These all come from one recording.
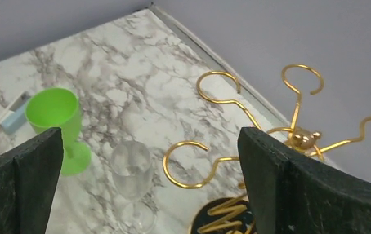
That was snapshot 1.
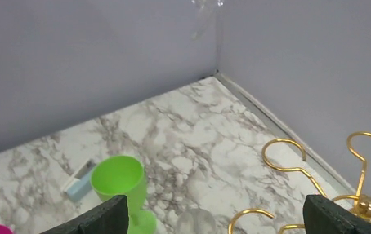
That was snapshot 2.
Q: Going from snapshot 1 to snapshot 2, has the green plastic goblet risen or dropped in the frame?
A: dropped
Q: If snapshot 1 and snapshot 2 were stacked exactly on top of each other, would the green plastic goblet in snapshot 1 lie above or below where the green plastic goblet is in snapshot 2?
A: above
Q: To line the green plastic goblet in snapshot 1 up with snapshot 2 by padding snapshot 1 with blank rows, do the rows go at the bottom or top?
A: top
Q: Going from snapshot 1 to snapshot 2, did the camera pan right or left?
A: left
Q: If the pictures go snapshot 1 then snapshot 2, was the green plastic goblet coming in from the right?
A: no
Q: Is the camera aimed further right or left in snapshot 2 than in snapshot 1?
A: left
